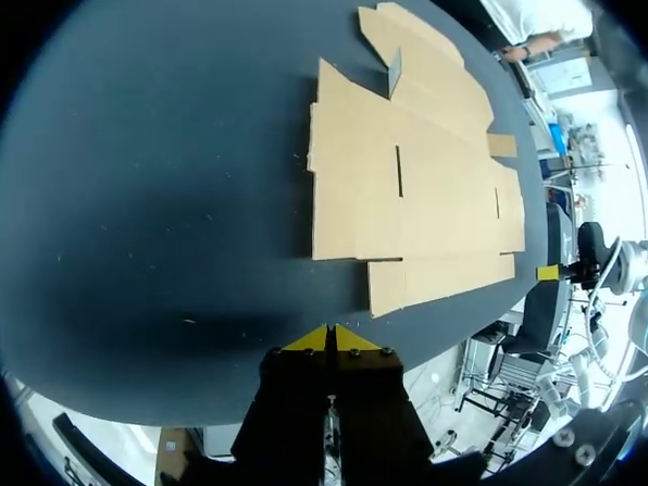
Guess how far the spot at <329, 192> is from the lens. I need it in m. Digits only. 0.128
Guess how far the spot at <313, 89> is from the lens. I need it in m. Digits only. 0.141
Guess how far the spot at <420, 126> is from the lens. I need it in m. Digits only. 0.184
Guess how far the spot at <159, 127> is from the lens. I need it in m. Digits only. 0.100
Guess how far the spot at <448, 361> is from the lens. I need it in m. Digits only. 1.346
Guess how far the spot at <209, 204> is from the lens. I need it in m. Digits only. 0.115
